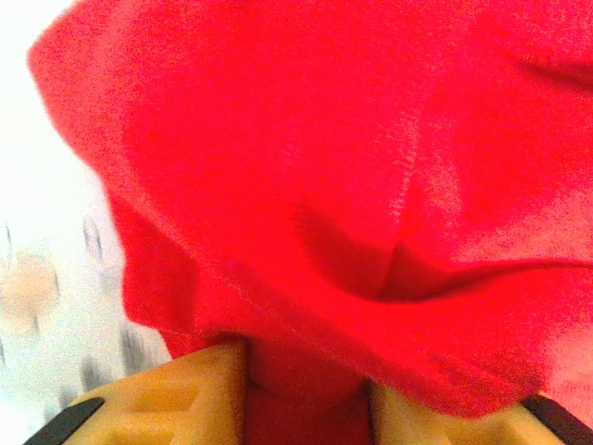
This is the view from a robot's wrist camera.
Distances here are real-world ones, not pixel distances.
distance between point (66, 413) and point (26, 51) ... 8.1 centimeters
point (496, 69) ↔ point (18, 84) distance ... 10.5 centimeters
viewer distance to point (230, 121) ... 6.4 centimeters
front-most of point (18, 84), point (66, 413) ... Point (66, 413)
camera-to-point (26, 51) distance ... 8.4 centimeters
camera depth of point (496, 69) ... 6.7 centimeters
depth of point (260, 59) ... 6.6 centimeters
